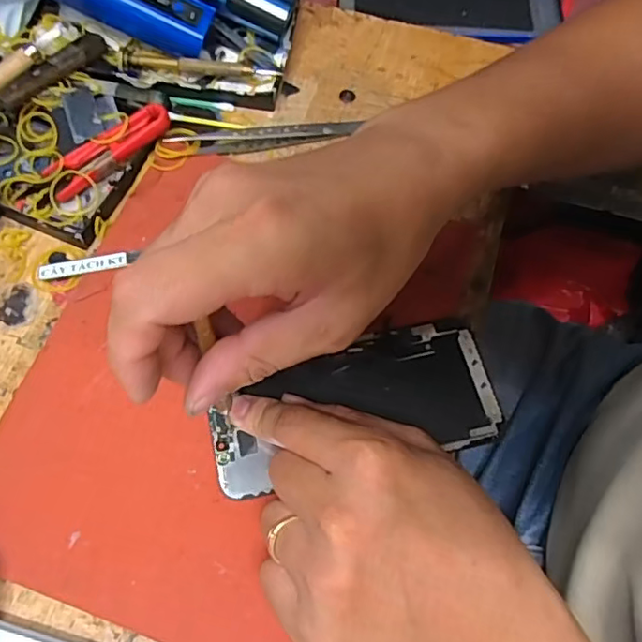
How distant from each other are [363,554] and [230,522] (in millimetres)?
84

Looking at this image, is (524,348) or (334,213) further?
(524,348)

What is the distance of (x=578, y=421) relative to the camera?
0.437 m

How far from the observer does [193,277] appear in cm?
17.3

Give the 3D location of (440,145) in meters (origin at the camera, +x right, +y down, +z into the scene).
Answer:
(0.046, -0.069, 0.227)

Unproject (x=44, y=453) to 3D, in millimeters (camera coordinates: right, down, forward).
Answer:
(-134, 64, 276)

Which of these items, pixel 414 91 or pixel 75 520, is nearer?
pixel 75 520

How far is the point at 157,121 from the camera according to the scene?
0.344m

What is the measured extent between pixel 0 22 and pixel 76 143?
12.8 centimetres

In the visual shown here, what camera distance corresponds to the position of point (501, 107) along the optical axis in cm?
24.2

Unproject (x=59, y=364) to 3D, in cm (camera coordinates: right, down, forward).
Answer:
(-13.6, 2.2, 29.5)

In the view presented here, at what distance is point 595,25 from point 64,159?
29.2 cm

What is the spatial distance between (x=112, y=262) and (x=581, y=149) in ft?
0.818

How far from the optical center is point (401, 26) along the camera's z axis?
416mm

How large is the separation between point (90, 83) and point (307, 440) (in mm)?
277

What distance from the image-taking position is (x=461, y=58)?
0.407 m

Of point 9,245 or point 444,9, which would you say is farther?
point 444,9

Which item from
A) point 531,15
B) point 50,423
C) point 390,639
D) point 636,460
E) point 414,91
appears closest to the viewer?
point 390,639

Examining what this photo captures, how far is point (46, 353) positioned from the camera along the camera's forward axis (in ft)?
0.980

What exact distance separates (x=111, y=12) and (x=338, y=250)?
0.279 meters

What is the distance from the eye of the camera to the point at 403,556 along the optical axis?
214mm

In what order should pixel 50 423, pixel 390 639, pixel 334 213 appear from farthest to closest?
pixel 50 423 > pixel 390 639 > pixel 334 213

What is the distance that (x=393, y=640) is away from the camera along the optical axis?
214mm
